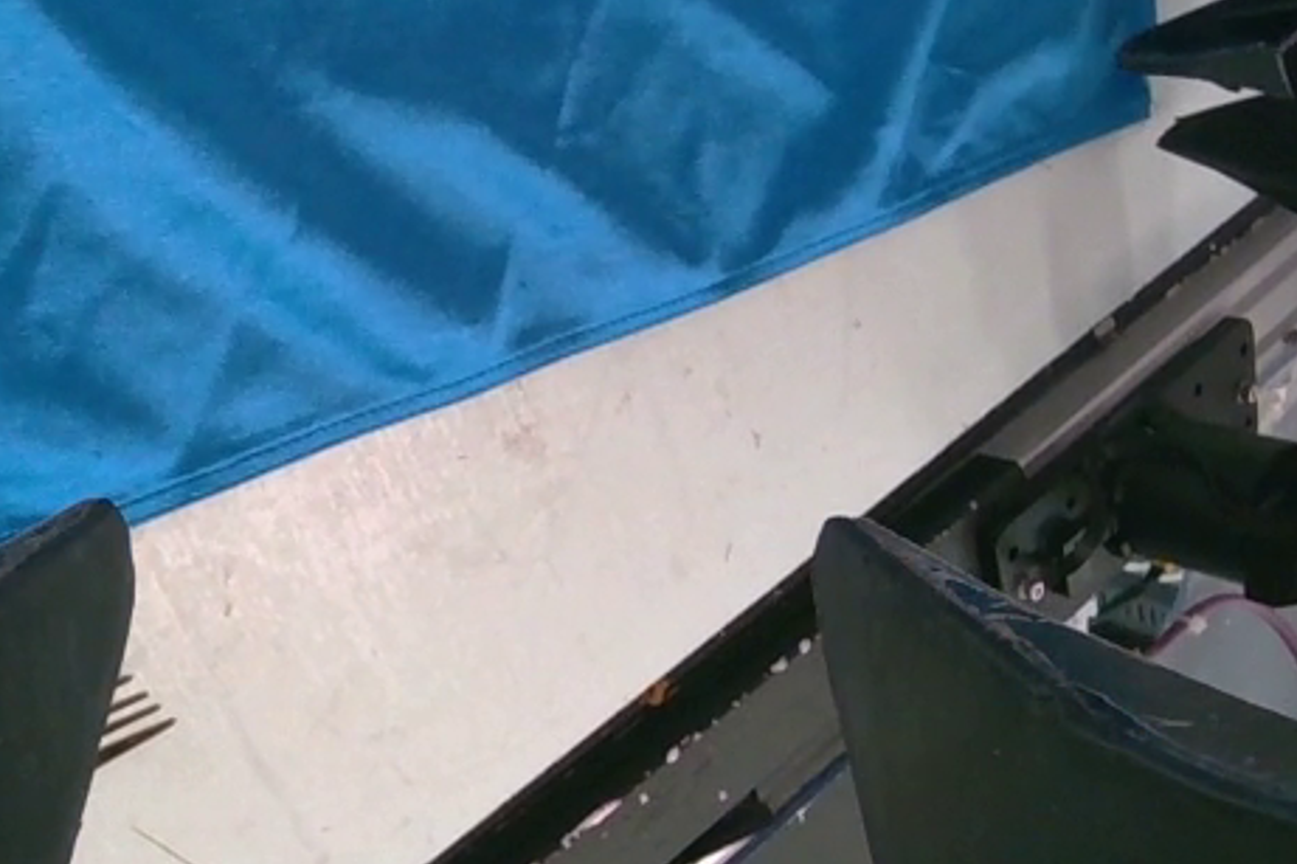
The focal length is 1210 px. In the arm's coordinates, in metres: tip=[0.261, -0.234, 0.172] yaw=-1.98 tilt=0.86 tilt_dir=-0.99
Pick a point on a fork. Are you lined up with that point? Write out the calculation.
Fork: pixel (150, 721)
Going straight down, the gripper lands at: (92, 362)
Gap right in the picture ≈ 0.010 m
Gap up in the picture ≈ -0.095 m
Picture right, in the arm's axes = (cos(yaw), sin(yaw)) = (cos(-1.98), sin(-1.98)) = (-0.398, -0.917)
Picture up, in the arm's axes = (-sin(yaw), cos(yaw)) = (0.917, -0.398)
Move = gap right × picture right + gap up × picture up = 0.010 × (-0.398, -0.917) + (-0.095) × (0.917, -0.398) = (-0.091, 0.029) m
New position = tip + move = (0.261, -0.234) + (-0.091, 0.029) = (0.170, -0.205) m
Length of the move = √((-0.091)² + 0.029²) = 0.096 m
Lined up (within 0.02 m)? 0.096 ≥ 0.02, so no
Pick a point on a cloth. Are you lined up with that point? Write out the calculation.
Cloth: pixel (358, 46)
Going straight down, the gripper lands at: (92, 362)
Gap right in the picture ≈ 0.071 m
Gap up in the picture ≈ 0.074 m
Picture right, in the arm's axes = (cos(yaw), sin(yaw)) = (cos(-1.98), sin(-1.98)) = (-0.398, -0.917)
Picture up, in the arm's axes = (-sin(yaw), cos(yaw)) = (0.917, -0.398)
Move = gap right × picture right + gap up × picture up = 0.071 × (-0.398, -0.917) + 0.074 × (0.917, -0.398) = (0.040, -0.095) m
New position = tip + move = (0.261, -0.234) + (0.040, -0.095) = (0.301, -0.329) m
Length of the move = √(0.040² + (-0.095)²) = 0.103 m
Lined up (within 0.02 m)? 0.103 ≥ 0.02, so no
